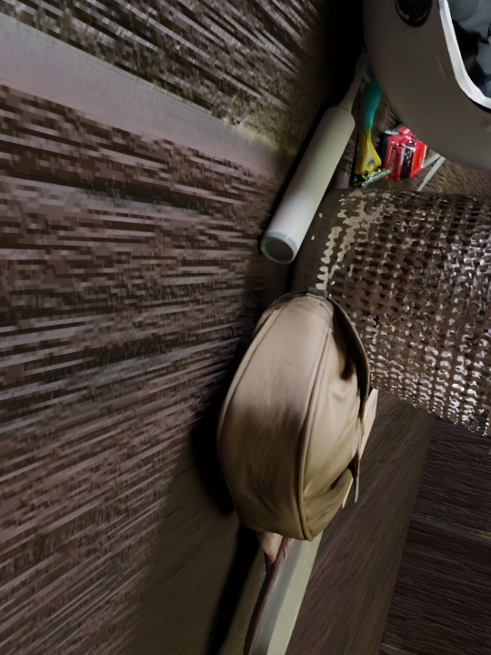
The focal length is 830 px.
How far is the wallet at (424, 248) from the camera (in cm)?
104.0
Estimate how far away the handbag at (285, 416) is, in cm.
61.5
